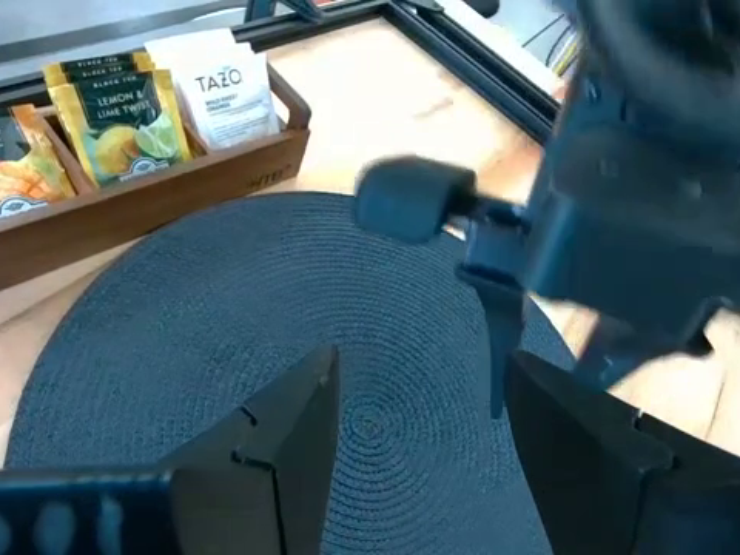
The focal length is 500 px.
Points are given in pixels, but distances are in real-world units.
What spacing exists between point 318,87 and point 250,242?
0.213 m

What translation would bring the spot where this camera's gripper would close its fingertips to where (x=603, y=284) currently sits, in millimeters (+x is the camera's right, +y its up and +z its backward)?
(47, 18, -18)

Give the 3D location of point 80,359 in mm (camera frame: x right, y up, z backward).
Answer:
(-160, -46, -278)

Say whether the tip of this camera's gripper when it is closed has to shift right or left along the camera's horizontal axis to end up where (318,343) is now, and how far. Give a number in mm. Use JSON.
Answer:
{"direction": "left", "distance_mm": 47}

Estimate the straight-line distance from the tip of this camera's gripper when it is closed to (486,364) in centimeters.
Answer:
27.4

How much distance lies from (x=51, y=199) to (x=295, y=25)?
32.8 centimetres

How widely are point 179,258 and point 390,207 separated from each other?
0.198 m

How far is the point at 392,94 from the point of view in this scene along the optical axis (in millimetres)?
528

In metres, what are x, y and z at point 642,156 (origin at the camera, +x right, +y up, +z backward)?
(0.076, 0.034, -0.136)

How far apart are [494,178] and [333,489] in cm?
34.9

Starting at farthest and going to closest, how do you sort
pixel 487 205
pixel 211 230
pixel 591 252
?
pixel 211 230
pixel 487 205
pixel 591 252

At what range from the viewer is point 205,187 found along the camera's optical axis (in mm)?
348

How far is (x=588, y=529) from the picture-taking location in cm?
7.3

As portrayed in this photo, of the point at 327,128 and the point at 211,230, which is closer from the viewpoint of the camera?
the point at 211,230

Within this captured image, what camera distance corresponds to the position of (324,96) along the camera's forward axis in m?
0.490

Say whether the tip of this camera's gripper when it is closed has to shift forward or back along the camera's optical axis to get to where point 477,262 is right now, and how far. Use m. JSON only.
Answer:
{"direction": "forward", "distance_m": 0.079}

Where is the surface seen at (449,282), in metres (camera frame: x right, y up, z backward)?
(0.064, -0.004, -0.402)

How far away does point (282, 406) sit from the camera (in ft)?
0.248

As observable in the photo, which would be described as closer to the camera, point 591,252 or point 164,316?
point 591,252

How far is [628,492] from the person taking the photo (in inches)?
2.49

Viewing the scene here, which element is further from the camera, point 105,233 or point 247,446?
point 105,233

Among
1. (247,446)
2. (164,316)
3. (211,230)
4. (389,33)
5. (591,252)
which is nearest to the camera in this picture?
(247,446)

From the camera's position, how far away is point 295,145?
0.386 m

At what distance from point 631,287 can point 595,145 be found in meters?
0.043

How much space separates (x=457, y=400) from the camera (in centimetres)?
34.4

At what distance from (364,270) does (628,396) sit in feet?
0.792

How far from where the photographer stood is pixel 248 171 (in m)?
0.370
